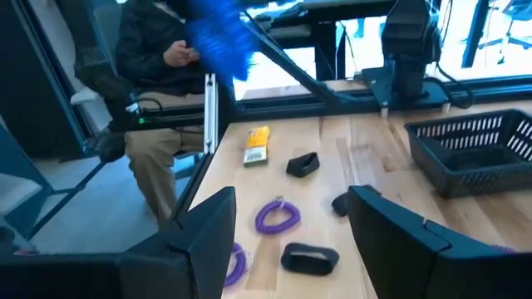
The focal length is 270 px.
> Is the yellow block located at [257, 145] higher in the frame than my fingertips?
yes
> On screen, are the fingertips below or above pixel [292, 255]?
above
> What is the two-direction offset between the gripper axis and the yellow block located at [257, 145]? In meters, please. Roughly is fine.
left 0.03 metres, down 0.10 metres
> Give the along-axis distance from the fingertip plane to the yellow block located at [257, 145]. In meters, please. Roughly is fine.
0.33 metres
